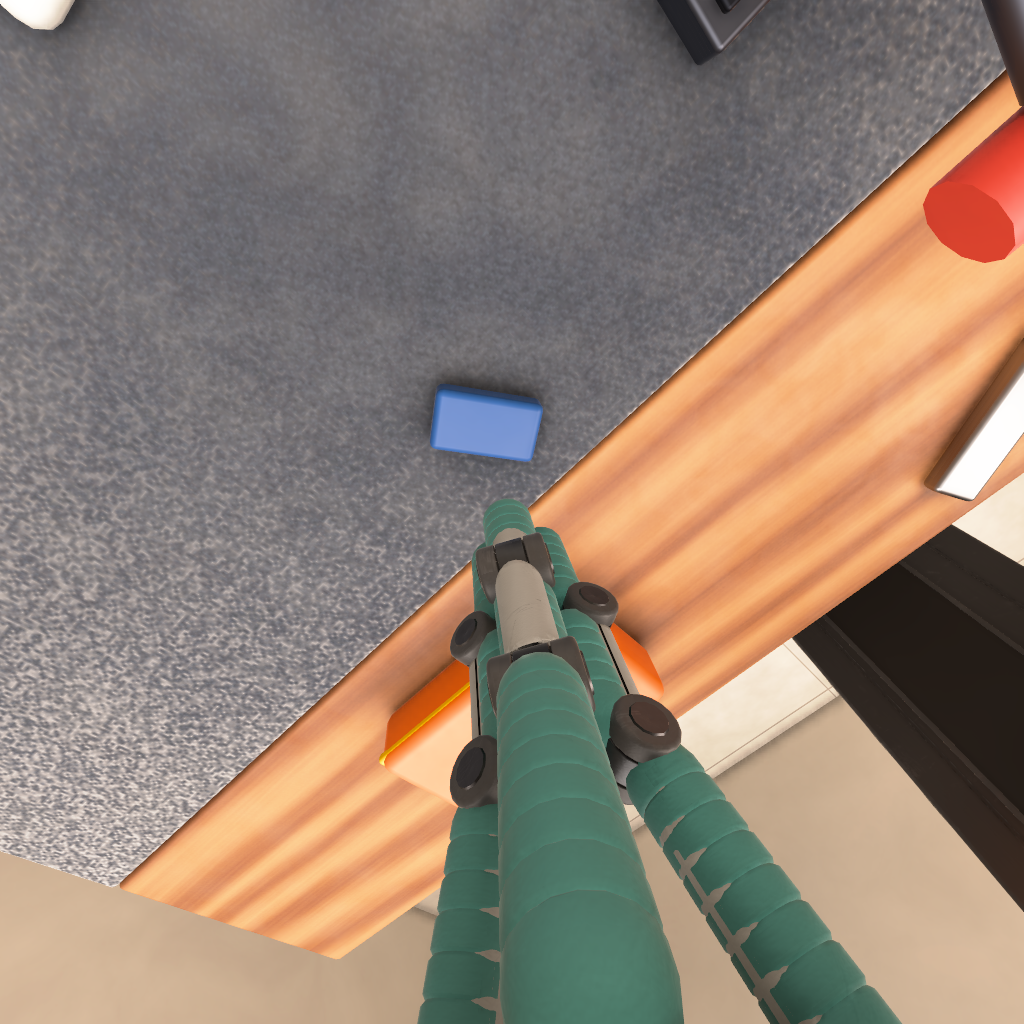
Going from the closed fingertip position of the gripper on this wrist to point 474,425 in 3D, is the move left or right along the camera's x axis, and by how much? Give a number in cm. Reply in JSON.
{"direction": "left", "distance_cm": 2.2}

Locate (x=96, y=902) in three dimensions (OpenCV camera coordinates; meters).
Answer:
(-0.957, 0.899, 1.253)

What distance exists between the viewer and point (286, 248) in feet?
0.875

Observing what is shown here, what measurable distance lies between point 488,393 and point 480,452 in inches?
1.30

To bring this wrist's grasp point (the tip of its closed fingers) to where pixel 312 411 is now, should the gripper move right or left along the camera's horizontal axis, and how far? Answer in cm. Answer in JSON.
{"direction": "left", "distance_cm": 11.3}

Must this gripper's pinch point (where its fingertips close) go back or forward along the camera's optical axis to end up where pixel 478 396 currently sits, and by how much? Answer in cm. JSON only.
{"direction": "forward", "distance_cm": 11.9}

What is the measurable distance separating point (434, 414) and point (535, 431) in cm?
5.7

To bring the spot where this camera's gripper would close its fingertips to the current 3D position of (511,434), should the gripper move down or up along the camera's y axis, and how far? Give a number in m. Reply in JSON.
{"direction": "up", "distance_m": 0.058}

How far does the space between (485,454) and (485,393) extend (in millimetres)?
34

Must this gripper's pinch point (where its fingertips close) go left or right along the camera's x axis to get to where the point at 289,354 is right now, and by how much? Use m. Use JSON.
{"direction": "left", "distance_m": 0.120}

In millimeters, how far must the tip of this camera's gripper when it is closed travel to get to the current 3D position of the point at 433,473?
167

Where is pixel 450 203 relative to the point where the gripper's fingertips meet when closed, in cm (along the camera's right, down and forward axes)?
(-3.2, -16.5, 9.0)

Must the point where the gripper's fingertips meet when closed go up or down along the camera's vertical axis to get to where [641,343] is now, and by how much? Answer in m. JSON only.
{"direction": "up", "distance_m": 0.110}

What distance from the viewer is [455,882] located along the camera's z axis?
9.9cm

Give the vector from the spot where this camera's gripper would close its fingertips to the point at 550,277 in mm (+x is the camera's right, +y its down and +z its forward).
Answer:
(19, -138, 111)

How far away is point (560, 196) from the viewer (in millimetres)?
269

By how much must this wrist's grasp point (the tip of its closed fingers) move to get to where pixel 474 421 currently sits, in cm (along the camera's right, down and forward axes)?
(-2.2, -6.4, 12.4)

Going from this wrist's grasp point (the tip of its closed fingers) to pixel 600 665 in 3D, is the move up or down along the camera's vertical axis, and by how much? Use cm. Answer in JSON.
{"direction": "down", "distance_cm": 2.1}

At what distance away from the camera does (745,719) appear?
1.591 meters

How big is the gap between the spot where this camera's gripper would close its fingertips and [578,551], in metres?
0.197
